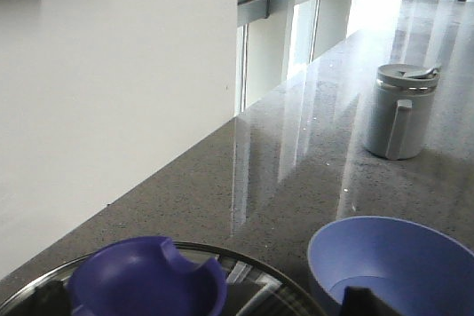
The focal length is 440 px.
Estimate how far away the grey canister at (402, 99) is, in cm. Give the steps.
Physical span ≈ 14.2 cm
Edge pixels: (391, 159), (410, 64)
Apparent span = sqrt((410 - 391)^2 + (159 - 64)^2) = 97 px
Depth = focal length * physical span / apparent span = 440 * 14.2 / 97 = 64.4 cm
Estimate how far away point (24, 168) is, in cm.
41.6
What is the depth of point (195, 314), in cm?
16.7
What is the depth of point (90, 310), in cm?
16.1
